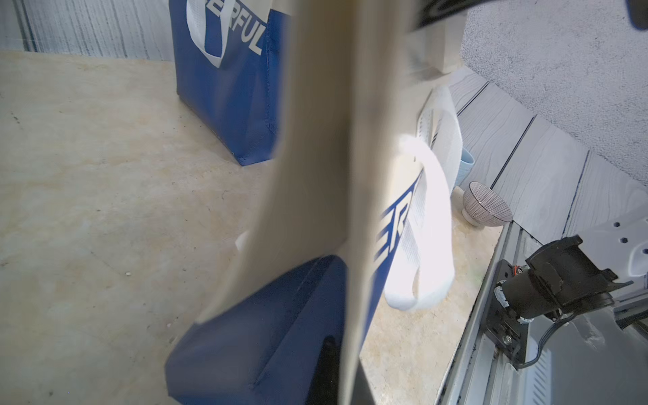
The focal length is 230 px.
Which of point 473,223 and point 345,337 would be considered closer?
point 345,337

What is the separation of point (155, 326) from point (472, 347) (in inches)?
14.95

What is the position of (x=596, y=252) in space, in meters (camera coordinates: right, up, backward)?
(0.334, -0.043, -0.287)

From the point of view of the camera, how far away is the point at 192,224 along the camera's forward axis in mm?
260

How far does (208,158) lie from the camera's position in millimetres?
327

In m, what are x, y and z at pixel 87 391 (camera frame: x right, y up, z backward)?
(-0.173, -0.116, -0.159)

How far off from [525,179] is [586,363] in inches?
14.92

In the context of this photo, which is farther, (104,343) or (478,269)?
(478,269)

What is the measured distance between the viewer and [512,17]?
1.629ft

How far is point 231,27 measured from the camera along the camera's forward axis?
0.836 ft

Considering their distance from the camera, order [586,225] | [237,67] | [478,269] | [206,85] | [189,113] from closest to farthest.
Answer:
[237,67] → [206,85] → [189,113] → [478,269] → [586,225]

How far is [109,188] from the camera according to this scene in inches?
9.74

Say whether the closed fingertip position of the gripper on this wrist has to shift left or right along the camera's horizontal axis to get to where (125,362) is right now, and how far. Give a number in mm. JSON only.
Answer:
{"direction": "left", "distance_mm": 161}

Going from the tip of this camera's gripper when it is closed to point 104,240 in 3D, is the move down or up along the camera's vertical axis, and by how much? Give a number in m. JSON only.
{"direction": "up", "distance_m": 0.027}

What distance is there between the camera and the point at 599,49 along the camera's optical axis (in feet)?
1.445

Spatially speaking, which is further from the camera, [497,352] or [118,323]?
[497,352]

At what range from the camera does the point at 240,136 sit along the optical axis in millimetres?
317

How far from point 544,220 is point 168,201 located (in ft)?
2.632

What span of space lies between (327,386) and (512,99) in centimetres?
71.6

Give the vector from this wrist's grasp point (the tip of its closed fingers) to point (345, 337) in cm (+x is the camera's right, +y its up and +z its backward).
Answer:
(0.3, 1.9, 3.2)

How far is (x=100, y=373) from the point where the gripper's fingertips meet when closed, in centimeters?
19.5

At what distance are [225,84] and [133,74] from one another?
0.219 meters

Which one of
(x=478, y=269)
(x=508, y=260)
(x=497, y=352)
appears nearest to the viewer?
(x=497, y=352)

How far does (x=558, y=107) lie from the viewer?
1.657 ft

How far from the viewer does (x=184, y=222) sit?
0.847 ft

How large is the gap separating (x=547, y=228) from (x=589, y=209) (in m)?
0.086

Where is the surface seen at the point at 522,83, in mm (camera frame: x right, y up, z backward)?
(440, 285, -526)
